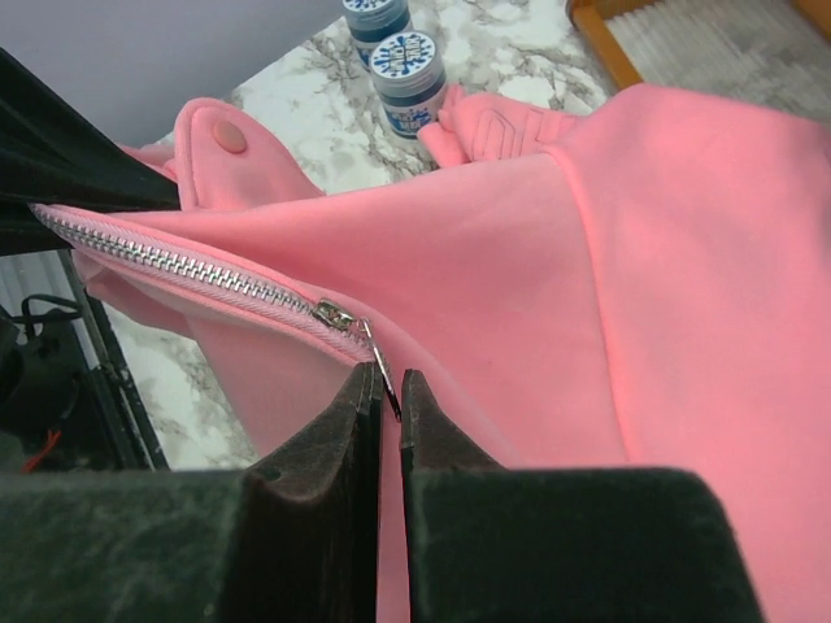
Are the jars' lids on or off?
Lids on
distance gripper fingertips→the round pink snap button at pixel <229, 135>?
136 mm
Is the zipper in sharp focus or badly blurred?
Fairly sharp focus
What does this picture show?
A dark gripper holds the zipper pull of a pink fabric item above a marbled surface with two small jars on it.
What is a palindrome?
A palindrome is a word or phrase that reads the same forwards and backwards.
